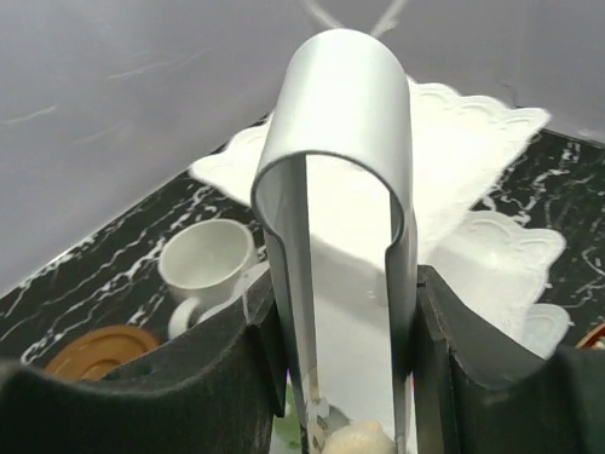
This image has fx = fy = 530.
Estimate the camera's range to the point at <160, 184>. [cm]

That's 81.0 centimetres.

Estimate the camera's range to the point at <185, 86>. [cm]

Maybe 78.1 centimetres.

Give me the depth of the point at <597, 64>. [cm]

Close to 61.8 centimetres.

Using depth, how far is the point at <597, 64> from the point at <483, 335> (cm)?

They're about 67.3 centimetres apart.

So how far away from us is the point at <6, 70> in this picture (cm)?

Roughly 61.5 centimetres.

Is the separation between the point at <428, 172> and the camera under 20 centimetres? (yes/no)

No.

